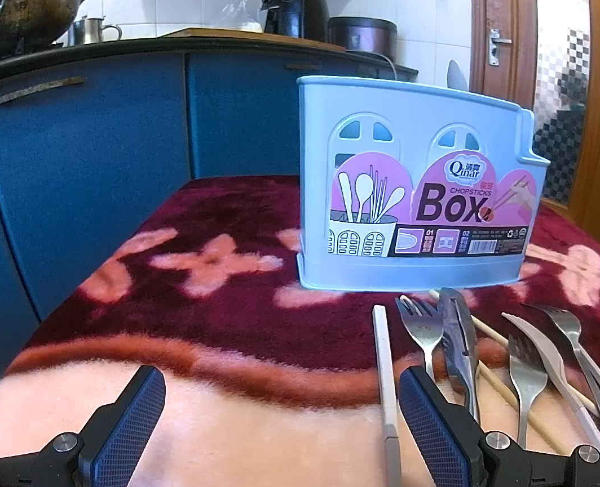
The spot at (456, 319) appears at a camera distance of 18.7 cm.
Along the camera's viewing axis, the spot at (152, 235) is 31.8 cm out.
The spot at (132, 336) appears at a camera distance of 17.4 cm.
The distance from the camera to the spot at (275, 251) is 28.8 cm.
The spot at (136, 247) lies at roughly 29.1 cm from the camera.
